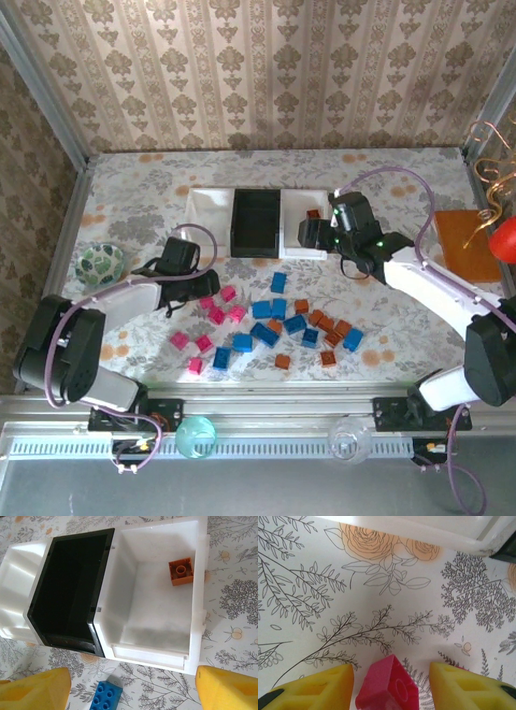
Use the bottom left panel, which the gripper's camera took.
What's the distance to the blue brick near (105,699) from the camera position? 0.230m
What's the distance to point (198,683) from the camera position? 0.091m
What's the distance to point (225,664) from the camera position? 0.206m
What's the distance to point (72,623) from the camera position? 0.302m
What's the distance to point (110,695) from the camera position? 0.230m
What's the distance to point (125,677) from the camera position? 0.249m
